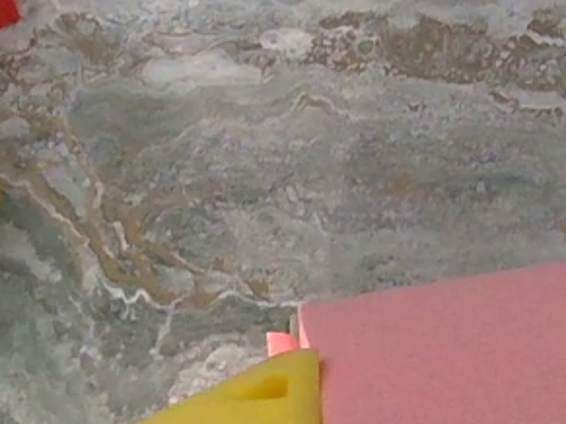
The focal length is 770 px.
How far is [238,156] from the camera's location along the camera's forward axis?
22.8 cm

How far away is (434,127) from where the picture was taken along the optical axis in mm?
227

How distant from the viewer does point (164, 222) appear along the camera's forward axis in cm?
21.9

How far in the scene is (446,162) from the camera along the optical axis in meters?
0.22

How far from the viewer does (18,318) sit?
209 millimetres

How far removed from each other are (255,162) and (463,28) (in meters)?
0.08

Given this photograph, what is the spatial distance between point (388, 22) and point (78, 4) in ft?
0.36

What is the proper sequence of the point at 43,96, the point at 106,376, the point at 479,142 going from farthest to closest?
the point at 43,96 > the point at 479,142 > the point at 106,376

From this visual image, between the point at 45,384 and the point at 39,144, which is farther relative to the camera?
the point at 39,144

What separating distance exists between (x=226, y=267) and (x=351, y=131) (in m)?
0.06

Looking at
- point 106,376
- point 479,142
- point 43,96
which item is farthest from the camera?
point 43,96

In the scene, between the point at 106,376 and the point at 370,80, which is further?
the point at 370,80

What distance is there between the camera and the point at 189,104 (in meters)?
0.24

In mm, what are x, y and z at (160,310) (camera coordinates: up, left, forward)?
(-25, 32, 206)

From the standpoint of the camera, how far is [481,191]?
0.702 feet

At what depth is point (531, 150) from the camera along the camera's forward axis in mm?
219

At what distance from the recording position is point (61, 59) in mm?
254

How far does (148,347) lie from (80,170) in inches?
2.41

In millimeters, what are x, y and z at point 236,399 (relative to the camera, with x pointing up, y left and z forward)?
(-19, 5, 82)

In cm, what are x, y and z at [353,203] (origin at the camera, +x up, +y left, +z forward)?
(0.3, -2.0, 21.6)

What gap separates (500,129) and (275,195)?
2.76 inches
